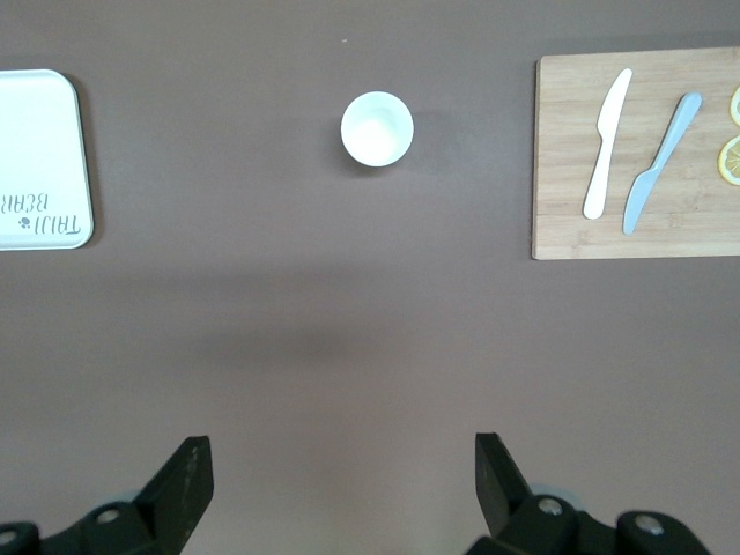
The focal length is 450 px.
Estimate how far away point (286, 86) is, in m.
0.541
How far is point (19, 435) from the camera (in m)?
0.633
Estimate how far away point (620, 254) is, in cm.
54.0
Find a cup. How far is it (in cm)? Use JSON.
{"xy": [376, 121], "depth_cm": 48.0}
